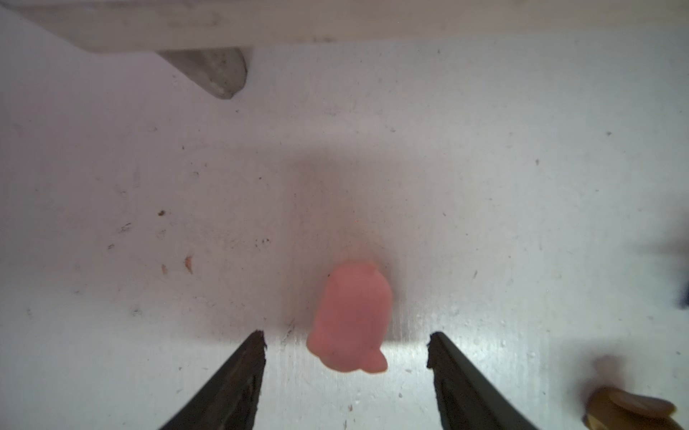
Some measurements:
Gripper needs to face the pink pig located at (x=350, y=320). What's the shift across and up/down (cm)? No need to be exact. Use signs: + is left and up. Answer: (+0, +1)
